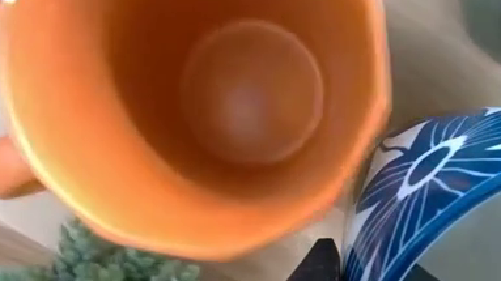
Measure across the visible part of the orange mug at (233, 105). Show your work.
Actual size: about 8.7 cm
Endpoints: (5, 105), (389, 105)
Apparent size = 389 - 5 = 384 px
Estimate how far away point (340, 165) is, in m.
0.099
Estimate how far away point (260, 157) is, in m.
0.188
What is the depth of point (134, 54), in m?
0.138
